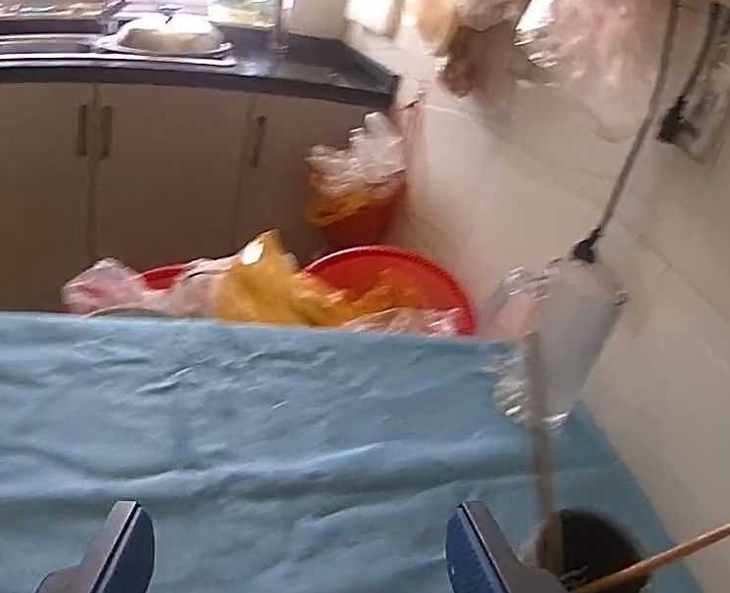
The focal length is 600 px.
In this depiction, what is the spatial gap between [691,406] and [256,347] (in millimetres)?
484

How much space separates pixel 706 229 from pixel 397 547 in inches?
19.22

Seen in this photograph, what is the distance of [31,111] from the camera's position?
119.7 cm

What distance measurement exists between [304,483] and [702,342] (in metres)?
0.469

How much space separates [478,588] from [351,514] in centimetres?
34.3

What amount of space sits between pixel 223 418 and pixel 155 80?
3.461ft

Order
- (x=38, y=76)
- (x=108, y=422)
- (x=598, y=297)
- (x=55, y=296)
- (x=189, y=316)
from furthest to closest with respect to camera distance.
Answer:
(x=55, y=296) > (x=38, y=76) > (x=189, y=316) > (x=598, y=297) > (x=108, y=422)

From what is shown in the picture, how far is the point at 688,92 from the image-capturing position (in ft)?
1.976

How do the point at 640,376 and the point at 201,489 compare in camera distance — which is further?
the point at 640,376

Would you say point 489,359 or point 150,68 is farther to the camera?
point 150,68

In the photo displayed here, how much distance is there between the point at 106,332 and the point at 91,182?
0.968m

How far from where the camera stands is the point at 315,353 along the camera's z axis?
0.579 meters

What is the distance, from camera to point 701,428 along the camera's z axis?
0.588 m

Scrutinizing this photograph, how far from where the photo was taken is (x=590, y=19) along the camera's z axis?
652 millimetres

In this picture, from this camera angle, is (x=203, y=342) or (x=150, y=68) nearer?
(x=203, y=342)

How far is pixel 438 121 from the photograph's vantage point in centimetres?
122.6

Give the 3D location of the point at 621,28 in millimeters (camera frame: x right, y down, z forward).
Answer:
(324, -336, 649)

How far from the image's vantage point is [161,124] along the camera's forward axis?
1322 millimetres

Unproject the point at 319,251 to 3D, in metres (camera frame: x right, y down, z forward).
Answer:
(-0.121, -0.120, 1.617)

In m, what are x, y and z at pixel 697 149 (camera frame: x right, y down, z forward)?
(0.382, -0.175, 0.602)

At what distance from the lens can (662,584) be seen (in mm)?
426

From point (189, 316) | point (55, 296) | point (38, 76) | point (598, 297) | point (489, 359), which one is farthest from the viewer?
point (55, 296)

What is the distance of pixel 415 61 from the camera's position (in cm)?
133.1
